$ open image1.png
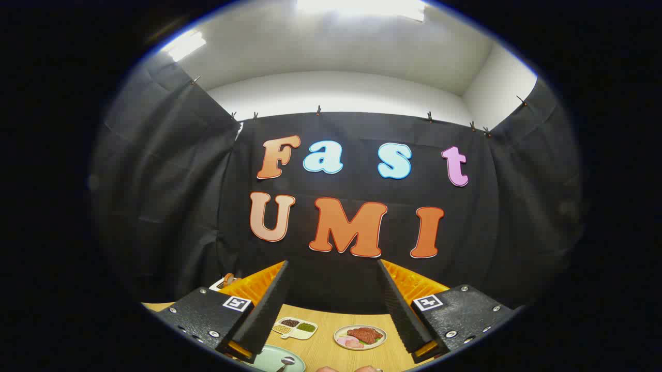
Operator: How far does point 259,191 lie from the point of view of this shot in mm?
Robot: 959 millimetres
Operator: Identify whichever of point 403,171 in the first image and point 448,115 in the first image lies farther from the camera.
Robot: Point 448,115 in the first image
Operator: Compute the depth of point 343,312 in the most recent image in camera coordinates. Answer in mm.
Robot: 706 millimetres
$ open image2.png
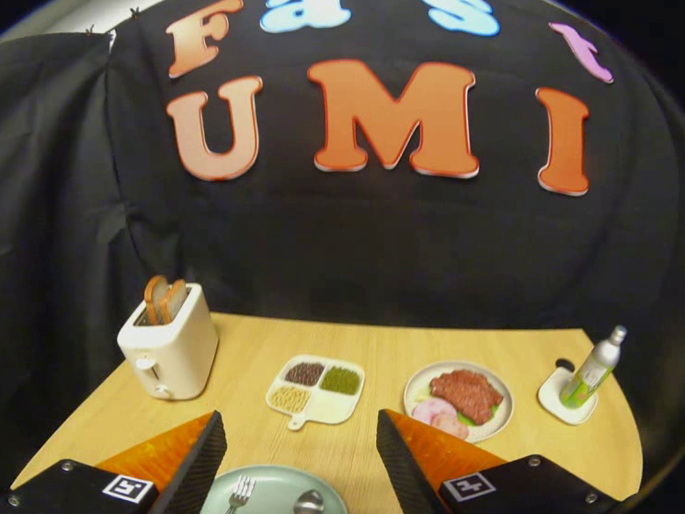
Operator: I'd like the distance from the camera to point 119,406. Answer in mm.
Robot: 396 millimetres
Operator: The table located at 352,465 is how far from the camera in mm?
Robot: 340 millimetres
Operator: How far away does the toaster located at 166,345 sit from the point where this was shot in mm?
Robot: 398 millimetres
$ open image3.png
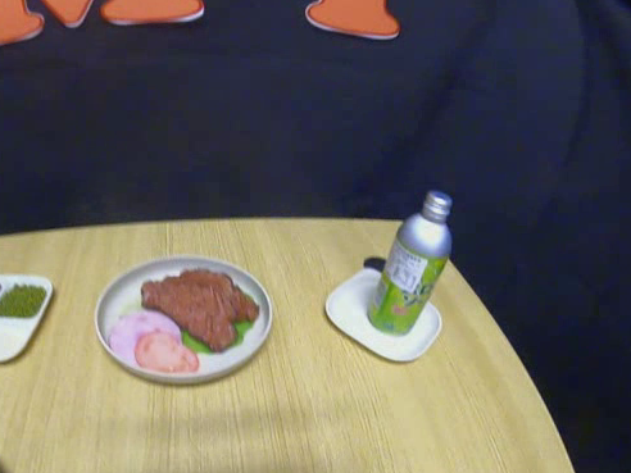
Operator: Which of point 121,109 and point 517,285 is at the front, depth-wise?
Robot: Point 121,109
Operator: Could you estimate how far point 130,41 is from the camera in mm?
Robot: 537 millimetres
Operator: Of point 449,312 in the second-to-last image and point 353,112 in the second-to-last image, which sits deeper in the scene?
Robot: Point 449,312 in the second-to-last image
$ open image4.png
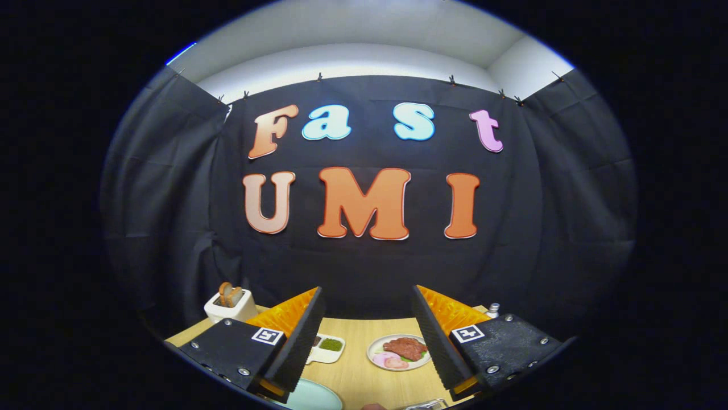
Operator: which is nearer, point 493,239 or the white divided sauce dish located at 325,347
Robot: The white divided sauce dish located at 325,347
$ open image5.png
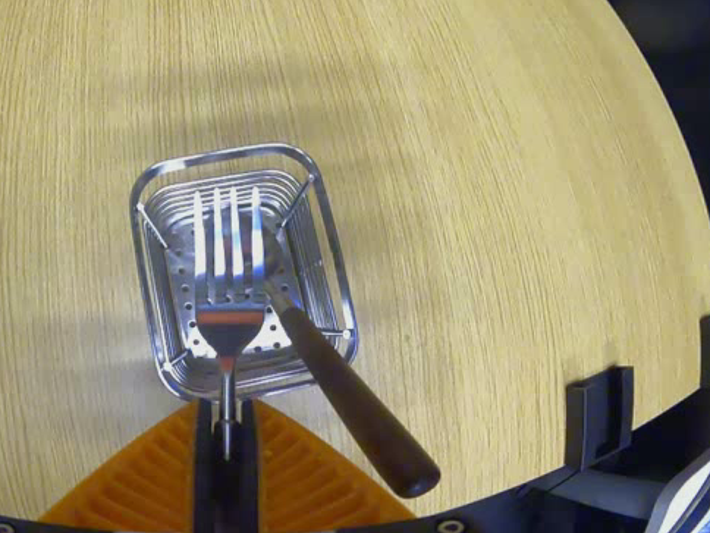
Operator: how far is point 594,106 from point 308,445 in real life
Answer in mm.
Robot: 385 millimetres
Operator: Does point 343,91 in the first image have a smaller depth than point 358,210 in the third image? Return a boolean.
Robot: False
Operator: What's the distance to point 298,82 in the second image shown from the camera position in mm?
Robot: 579 millimetres
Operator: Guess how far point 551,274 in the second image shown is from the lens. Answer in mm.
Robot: 644 millimetres
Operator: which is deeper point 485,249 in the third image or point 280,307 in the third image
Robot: Point 485,249 in the third image
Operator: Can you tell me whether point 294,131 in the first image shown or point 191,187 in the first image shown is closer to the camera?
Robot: Point 191,187 in the first image shown
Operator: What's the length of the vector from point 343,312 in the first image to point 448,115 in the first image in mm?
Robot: 2403 millimetres
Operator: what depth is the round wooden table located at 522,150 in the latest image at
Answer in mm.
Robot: 327 millimetres
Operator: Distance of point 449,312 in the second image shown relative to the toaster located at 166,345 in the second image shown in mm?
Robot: 665 millimetres
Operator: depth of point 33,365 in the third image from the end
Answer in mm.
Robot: 364 millimetres
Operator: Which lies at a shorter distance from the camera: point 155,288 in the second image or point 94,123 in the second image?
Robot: Point 155,288 in the second image
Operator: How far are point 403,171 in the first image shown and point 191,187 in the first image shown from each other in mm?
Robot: 1238 millimetres
